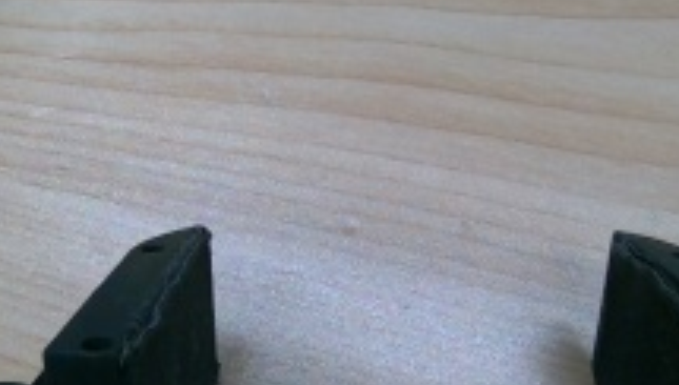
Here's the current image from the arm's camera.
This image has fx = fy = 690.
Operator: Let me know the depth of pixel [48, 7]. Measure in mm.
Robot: 150 millimetres.
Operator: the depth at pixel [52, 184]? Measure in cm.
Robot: 12.4 centimetres.
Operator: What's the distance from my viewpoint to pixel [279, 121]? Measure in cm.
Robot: 13.2 centimetres.
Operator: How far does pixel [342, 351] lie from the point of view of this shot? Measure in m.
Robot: 0.106 metres.
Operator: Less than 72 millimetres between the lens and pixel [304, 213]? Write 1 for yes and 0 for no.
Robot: 0
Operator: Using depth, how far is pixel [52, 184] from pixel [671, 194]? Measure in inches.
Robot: 4.4 inches.
